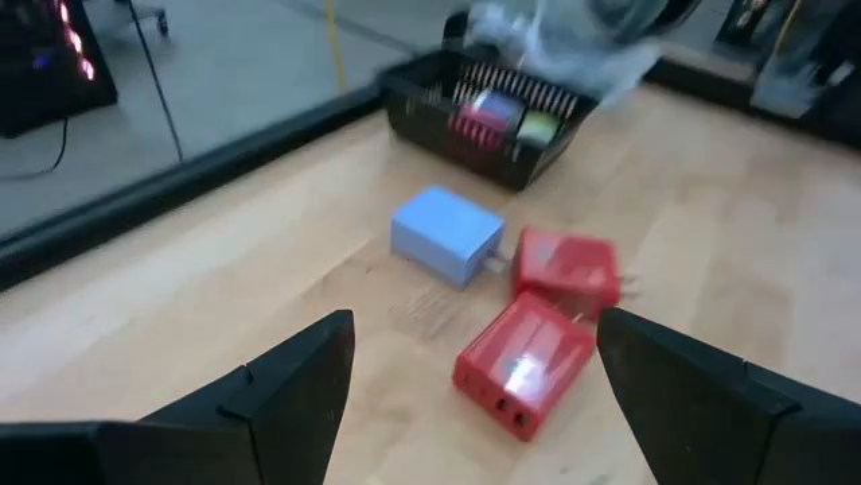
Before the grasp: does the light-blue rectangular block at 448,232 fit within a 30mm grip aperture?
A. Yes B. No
B
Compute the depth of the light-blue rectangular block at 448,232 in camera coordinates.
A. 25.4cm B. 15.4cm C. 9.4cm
A
